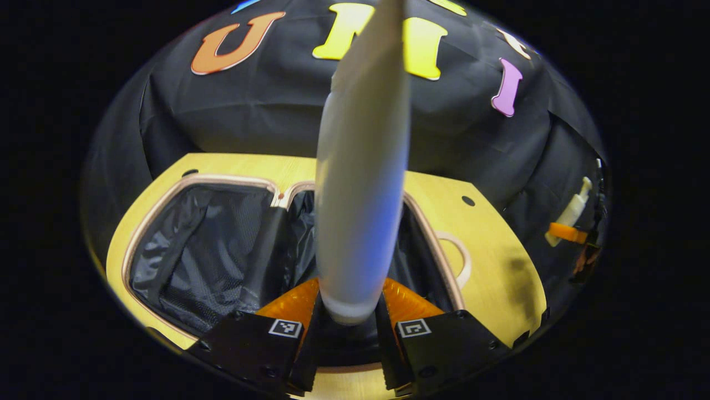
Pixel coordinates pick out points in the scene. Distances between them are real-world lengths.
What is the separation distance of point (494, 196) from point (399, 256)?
731mm

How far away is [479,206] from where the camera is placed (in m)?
0.470

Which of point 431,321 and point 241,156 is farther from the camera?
point 241,156

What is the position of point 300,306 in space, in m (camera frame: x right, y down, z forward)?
(-0.033, 0.073, 0.087)

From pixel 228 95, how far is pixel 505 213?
47.21 inches

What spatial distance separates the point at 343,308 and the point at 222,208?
0.248 meters

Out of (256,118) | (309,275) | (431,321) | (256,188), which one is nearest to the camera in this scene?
(431,321)

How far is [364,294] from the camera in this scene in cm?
8.2

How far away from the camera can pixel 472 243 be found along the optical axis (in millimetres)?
337

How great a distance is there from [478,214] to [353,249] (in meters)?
0.529

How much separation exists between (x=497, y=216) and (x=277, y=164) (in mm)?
723

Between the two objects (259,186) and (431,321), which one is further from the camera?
(259,186)

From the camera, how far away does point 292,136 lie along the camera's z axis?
0.426 metres

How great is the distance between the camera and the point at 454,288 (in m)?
0.160

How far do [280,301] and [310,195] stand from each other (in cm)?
21.3

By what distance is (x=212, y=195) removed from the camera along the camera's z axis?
0.767 feet

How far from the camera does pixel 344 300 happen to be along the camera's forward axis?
0.084 meters

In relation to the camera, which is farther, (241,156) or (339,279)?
(241,156)

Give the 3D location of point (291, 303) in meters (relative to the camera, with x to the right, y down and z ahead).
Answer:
(-0.040, 0.073, 0.089)

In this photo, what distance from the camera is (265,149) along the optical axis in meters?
0.442

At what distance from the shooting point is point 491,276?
26.5 centimetres

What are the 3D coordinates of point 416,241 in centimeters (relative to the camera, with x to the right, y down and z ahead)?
(9.2, 6.7, 24.5)

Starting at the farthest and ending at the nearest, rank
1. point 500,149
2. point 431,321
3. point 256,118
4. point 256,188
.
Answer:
point 500,149 > point 256,118 > point 256,188 > point 431,321
